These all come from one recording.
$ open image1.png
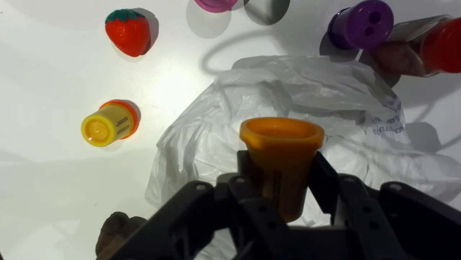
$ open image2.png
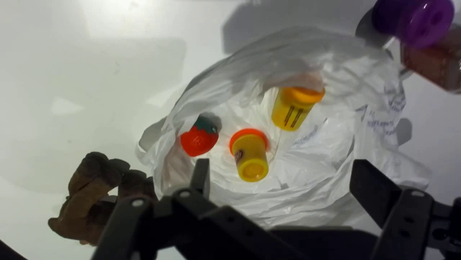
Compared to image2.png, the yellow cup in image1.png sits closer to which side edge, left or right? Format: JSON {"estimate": "left"}
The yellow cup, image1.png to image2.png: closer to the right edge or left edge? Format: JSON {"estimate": "right edge"}
